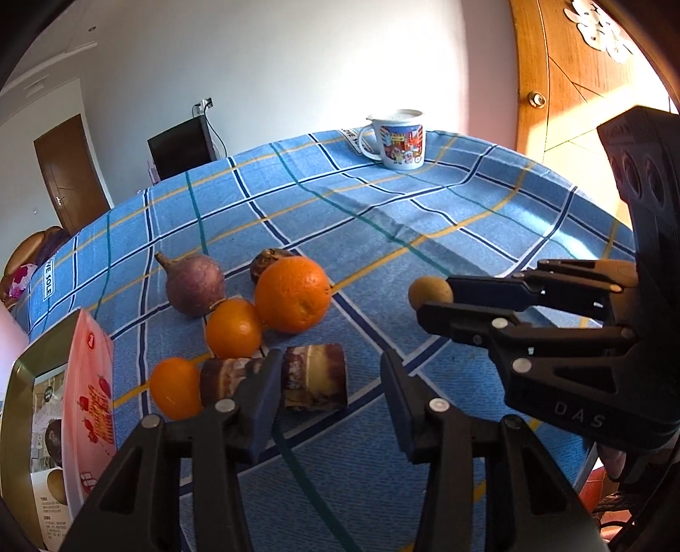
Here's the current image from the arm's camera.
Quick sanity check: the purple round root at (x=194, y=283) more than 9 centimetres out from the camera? Yes.
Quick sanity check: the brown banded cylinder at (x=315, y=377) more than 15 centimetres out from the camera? No.
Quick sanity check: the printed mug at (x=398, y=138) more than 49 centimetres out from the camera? No.
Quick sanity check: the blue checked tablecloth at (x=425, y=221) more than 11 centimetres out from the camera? Yes.
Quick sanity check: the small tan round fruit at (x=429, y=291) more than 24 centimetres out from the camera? No.
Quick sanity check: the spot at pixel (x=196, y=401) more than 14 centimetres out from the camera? No.
